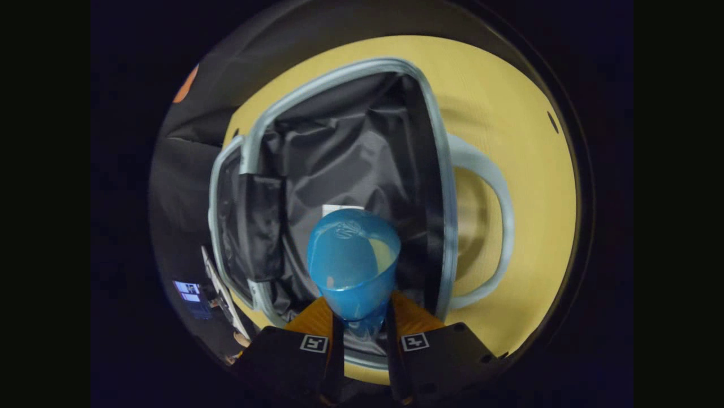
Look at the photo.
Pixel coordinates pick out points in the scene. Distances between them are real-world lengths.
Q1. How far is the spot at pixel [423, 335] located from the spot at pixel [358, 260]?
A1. Best guess: 5.3 centimeters.

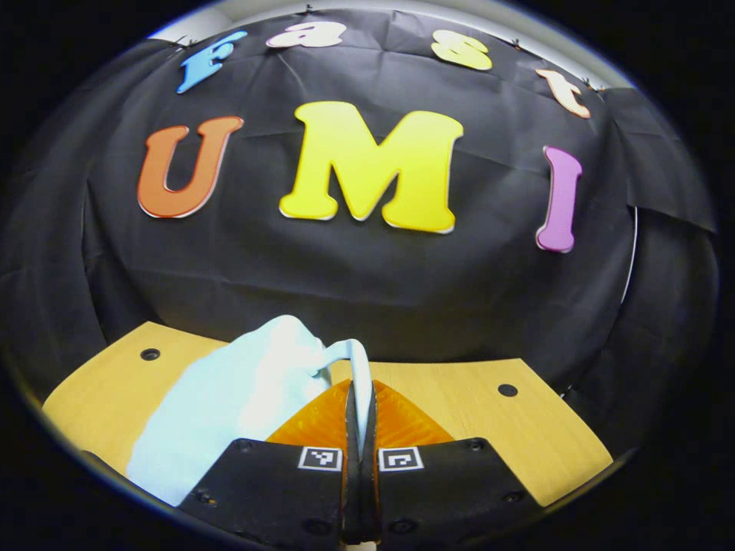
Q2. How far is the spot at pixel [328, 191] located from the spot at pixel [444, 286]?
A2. Best guess: 30.6 centimeters.

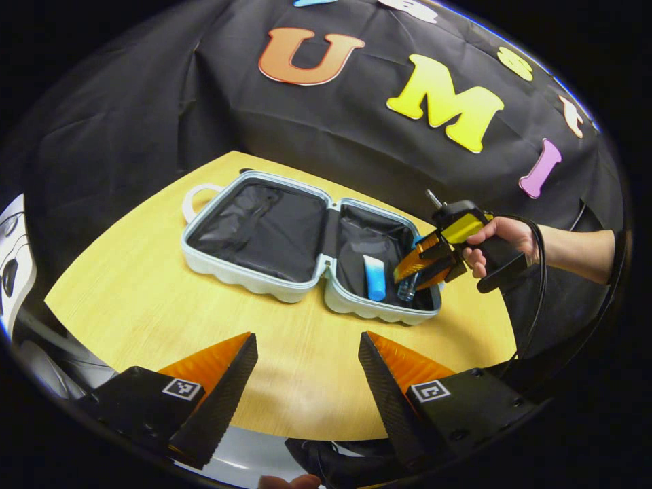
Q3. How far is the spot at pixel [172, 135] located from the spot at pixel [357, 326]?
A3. Best guess: 77.5 centimeters.

